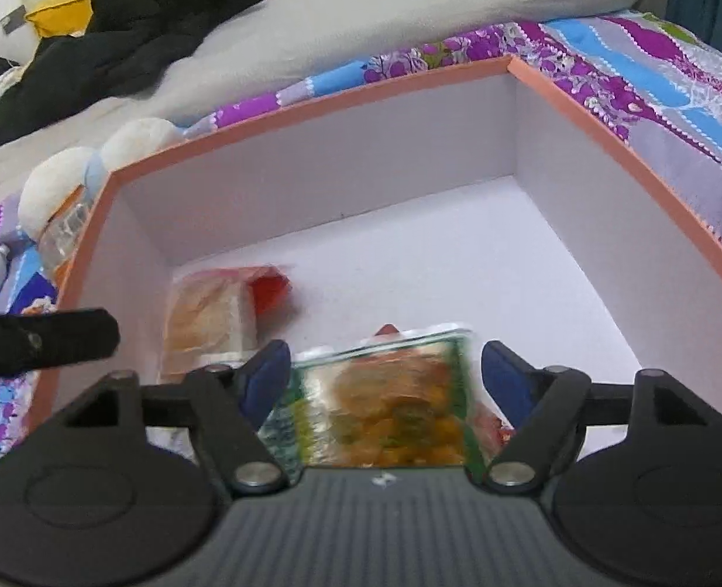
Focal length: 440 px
Q: What's the camera's distance to point (525, 76)? Answer in a sentence.
A: The range from the camera to point (525, 76) is 270mm.
Q: Please tell me the depth of point (164, 134) as seen from the camera. Answer in a sentence.
A: The estimated depth of point (164, 134) from the camera is 373mm.
Q: distance from camera to point (265, 323)? Answer in a sentence.
A: From the viewpoint of this photo, point (265, 323) is 324mm away.
Q: From point (164, 134), how far is point (278, 127)? Answer in a sentence.
A: From point (164, 134) to point (278, 127) it is 155mm.
